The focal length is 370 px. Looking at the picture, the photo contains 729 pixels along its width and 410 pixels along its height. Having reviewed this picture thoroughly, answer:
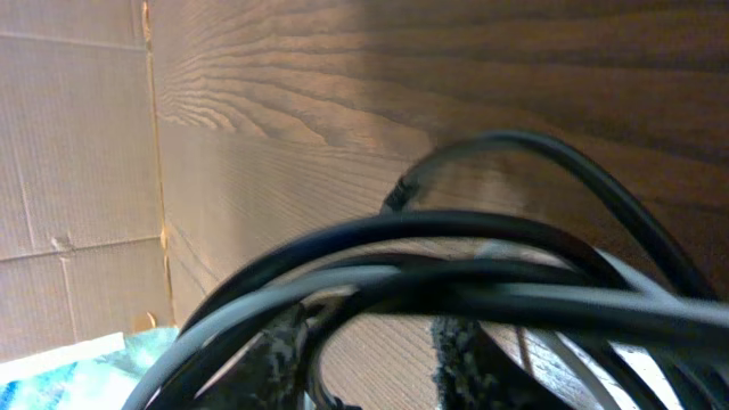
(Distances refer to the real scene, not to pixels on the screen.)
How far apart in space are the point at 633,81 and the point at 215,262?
0.443 metres

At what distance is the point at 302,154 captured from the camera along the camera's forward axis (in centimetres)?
23.2

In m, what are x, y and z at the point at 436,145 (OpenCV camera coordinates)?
(0.029, -0.022, 0.140)

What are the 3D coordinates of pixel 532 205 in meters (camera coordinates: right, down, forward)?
(0.052, 0.001, 0.112)

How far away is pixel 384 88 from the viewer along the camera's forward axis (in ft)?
0.531

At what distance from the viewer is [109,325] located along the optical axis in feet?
2.569

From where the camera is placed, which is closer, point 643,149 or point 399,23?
point 643,149

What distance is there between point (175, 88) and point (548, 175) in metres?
0.561

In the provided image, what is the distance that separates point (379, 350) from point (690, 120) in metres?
0.153

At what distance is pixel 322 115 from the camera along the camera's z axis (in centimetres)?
20.6

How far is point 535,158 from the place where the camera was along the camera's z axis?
4.31 inches

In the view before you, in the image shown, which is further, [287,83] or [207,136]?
[207,136]

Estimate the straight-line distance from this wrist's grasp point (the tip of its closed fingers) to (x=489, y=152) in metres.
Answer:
0.072

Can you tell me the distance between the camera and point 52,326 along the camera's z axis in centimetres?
72.4

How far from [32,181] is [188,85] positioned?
42.8 cm

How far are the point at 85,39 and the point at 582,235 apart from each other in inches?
33.09

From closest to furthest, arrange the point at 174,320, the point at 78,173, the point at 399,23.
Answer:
the point at 399,23, the point at 78,173, the point at 174,320

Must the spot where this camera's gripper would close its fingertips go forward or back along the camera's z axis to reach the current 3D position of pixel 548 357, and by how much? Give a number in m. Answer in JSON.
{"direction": "forward", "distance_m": 0.018}

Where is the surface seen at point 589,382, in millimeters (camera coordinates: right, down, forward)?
(65, 51, 104)

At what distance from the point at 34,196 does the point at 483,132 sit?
831 mm

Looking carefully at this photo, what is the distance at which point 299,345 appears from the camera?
8.2cm

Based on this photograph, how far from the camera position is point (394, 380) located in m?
0.178

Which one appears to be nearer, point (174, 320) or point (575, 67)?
point (575, 67)

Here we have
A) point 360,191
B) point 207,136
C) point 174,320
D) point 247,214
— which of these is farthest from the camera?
point 174,320

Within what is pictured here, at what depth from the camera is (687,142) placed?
3.18 inches

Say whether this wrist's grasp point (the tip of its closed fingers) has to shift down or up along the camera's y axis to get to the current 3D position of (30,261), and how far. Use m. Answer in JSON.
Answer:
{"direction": "down", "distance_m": 0.073}

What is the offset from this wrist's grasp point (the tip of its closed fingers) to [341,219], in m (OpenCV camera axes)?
(-0.011, -0.026, 0.107)
